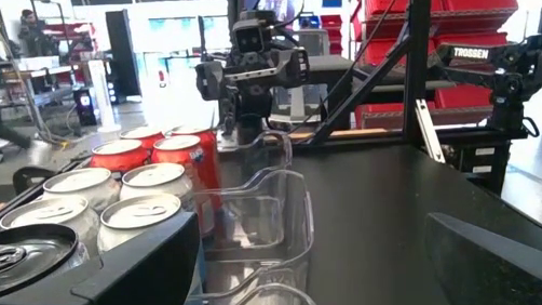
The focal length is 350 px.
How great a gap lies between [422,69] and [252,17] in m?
0.37

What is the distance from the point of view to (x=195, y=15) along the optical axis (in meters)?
4.49

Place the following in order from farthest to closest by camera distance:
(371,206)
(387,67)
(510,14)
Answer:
(510,14)
(387,67)
(371,206)

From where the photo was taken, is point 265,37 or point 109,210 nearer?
point 109,210

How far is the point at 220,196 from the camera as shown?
42.5 centimetres

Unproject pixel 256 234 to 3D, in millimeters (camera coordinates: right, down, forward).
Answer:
(-18, 105, 447)

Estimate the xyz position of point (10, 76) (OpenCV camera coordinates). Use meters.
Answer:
(-2.737, -0.797, 3.811)

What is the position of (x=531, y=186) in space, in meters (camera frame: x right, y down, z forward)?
(1.762, 0.229, 2.255)

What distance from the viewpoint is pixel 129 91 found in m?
4.62

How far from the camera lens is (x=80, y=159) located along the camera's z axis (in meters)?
0.77

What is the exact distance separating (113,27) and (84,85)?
82.0 centimetres

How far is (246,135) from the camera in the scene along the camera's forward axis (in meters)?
0.71

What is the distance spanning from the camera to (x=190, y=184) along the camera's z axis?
333 millimetres

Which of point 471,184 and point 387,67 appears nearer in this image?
point 471,184

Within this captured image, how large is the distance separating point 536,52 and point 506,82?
0.08m

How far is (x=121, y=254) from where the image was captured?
73 millimetres

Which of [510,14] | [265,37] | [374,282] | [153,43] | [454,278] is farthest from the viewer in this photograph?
[153,43]

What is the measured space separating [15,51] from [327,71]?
160.33 inches

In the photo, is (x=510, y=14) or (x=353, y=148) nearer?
(x=353, y=148)

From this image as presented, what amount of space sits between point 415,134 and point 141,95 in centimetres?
439.9

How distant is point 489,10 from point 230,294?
9.262 feet

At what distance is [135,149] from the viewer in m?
0.42

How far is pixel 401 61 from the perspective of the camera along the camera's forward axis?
798mm
